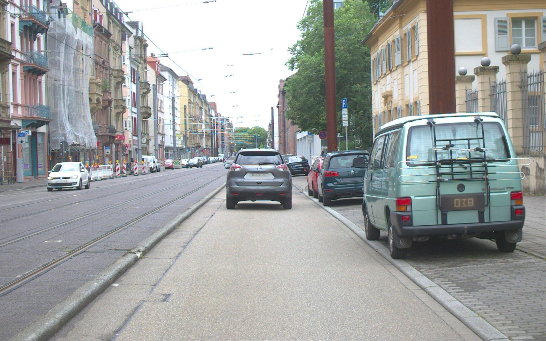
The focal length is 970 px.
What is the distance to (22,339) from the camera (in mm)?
7530

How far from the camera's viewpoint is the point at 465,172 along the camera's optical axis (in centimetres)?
1301

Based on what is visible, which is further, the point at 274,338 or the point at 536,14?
the point at 536,14

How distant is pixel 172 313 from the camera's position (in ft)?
30.9

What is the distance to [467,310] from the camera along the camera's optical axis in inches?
377

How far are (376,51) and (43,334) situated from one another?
180 feet

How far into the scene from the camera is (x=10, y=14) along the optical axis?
63992mm

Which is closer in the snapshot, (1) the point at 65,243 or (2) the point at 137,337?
(2) the point at 137,337

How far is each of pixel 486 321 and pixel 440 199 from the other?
4201mm

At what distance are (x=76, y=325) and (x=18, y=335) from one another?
109cm

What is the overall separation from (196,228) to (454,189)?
8366 mm

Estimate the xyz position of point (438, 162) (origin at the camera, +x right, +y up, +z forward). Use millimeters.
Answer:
(2258, 68, 13162)

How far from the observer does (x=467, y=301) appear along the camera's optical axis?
1015cm

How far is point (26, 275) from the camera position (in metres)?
11.6

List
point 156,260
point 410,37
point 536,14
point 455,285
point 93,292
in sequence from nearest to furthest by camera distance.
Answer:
point 93,292 < point 455,285 < point 156,260 < point 536,14 < point 410,37

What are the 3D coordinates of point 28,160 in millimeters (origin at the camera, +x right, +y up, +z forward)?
(-16136, 453, 64650)

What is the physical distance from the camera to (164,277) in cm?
1218

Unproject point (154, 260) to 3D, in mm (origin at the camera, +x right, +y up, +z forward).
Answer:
(-1679, -1340, 14009)

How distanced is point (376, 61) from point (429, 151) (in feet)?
157

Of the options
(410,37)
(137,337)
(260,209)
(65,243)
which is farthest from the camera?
(410,37)

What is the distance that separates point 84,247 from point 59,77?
63.4 metres

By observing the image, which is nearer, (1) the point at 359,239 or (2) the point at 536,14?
(1) the point at 359,239

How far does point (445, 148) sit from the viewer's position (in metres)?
13.1
